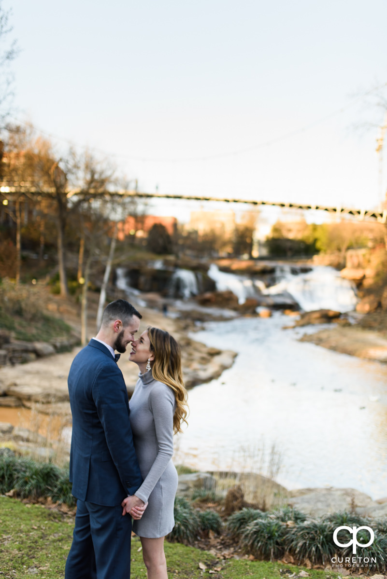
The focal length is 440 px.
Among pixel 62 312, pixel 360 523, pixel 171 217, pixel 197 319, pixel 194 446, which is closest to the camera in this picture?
pixel 360 523

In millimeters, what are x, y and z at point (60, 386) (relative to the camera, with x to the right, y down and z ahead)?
(-3282, 2396, 10867)

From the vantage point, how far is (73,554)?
7.74 ft

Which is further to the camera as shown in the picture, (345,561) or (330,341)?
(330,341)

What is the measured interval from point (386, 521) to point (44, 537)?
280 cm

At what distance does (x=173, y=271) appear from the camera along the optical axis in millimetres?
33875

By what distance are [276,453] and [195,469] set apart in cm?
145

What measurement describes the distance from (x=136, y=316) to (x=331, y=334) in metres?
20.6

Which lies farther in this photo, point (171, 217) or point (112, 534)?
point (171, 217)

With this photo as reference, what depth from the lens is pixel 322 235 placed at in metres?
51.0

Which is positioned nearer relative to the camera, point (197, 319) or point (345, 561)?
point (345, 561)

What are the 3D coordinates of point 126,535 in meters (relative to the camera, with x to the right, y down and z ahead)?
(-0.34, 1.25, 2.24)

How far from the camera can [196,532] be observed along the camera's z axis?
13.2 ft

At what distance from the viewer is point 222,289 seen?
34500mm

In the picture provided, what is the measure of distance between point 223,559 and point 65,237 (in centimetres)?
2333

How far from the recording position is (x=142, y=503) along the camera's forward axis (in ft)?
7.16

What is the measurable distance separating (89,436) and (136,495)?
373 millimetres

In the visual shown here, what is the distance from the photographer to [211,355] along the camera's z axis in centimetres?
1736

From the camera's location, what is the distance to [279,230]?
2117 inches

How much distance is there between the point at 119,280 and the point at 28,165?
15.9 meters

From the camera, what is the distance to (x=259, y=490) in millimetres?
5273

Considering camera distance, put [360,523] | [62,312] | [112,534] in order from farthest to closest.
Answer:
[62,312]
[360,523]
[112,534]

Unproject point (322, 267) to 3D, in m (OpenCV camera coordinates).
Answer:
(12.03, -2.10, 41.34)
